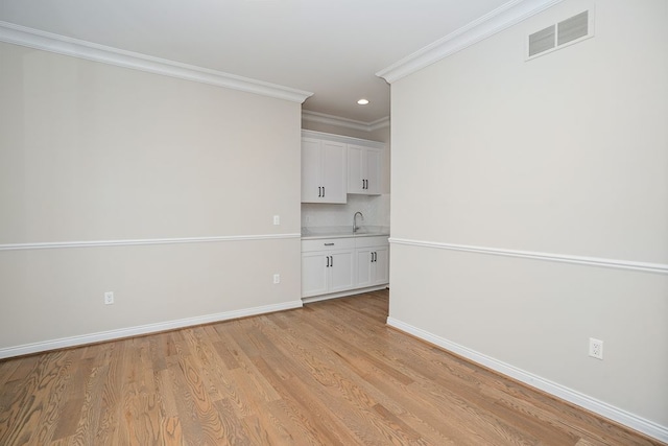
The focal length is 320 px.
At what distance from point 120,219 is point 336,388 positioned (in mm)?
2578

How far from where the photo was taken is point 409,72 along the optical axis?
3.25 meters

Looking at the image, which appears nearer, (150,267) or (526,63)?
(526,63)

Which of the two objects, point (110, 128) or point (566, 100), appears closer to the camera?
point (566, 100)

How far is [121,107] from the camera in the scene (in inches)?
122

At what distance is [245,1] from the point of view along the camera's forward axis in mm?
2301

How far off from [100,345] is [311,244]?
98.1 inches

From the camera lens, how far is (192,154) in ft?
11.3

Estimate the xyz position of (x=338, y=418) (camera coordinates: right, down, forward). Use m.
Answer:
(0.03, 1.19, 1.94)

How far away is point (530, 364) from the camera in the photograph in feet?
7.56

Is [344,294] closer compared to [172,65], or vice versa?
[172,65]

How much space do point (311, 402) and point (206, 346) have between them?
4.47 feet

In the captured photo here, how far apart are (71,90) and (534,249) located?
413 centimetres

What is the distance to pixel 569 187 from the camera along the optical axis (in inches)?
82.2

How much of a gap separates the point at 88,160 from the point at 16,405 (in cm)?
200

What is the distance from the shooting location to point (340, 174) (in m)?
4.97

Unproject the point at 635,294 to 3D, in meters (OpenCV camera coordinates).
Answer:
(1.73, 0.41, 1.83)

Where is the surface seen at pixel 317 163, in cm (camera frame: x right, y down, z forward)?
(-24, -88, 471)

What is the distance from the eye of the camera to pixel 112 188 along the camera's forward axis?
3.07m

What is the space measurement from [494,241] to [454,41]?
1755 mm

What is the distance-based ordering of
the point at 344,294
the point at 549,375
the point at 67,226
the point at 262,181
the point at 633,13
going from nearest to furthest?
the point at 633,13
the point at 549,375
the point at 67,226
the point at 262,181
the point at 344,294

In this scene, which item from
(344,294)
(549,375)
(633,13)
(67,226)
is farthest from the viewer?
(344,294)

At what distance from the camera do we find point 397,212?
3.49 m
